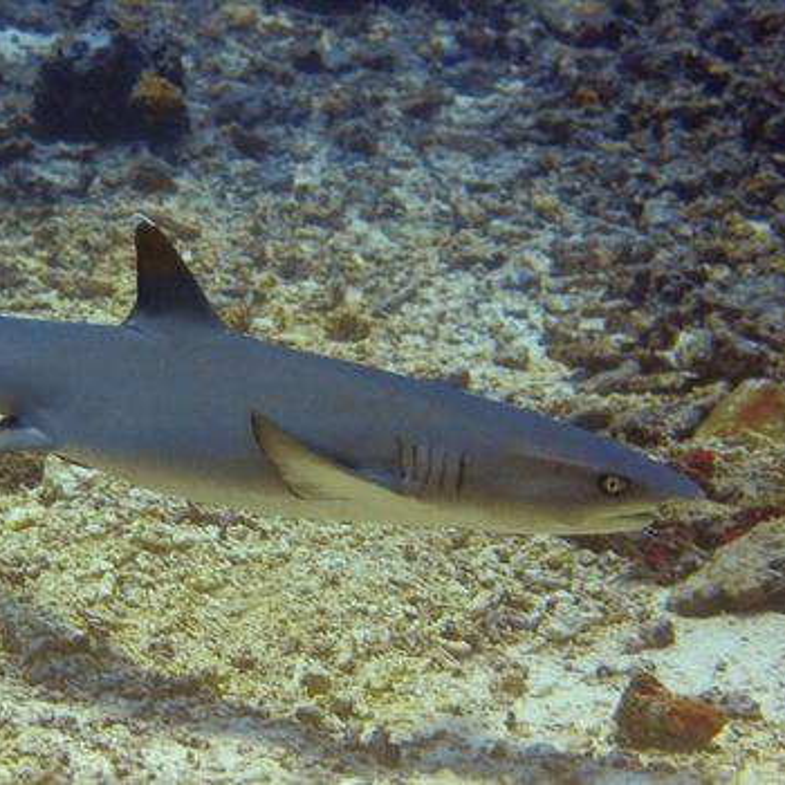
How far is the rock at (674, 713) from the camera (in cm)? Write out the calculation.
Endpoints: (624, 688), (718, 734)
Real size ≈ 34.7 cm
Size in the image = sqrt((718 - 624)^2 + (734 - 688)^2) = 105 px
Focal length ≈ 1060 px
Depth = focal length * real size / size in the image = 1060 * 34.7 / 105 = 350.3 cm
